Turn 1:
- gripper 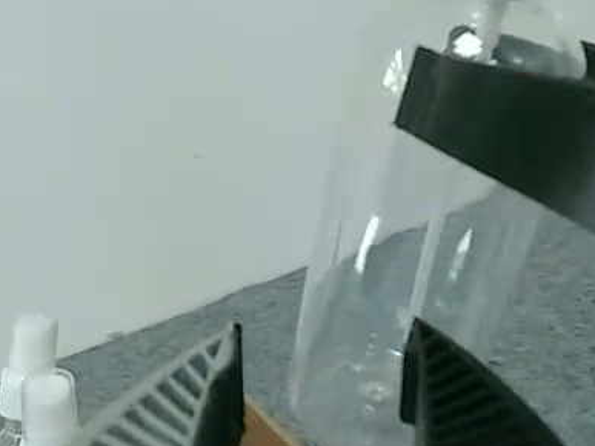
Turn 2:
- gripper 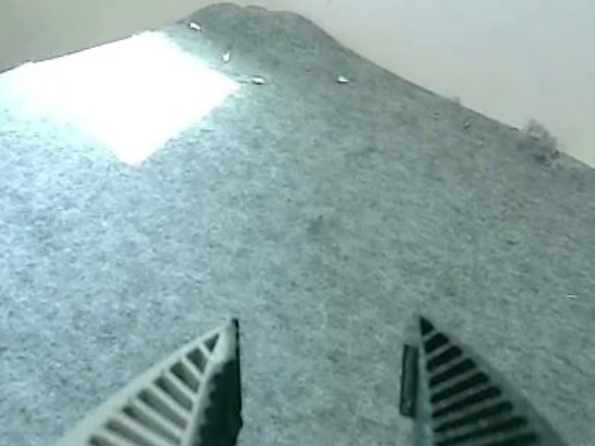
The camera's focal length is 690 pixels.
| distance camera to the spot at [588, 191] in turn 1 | 80mm |
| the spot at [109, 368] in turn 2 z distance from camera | 291mm |
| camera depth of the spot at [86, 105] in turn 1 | 500mm |
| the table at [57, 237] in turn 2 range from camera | 352mm |
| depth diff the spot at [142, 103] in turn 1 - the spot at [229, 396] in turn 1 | 408mm |
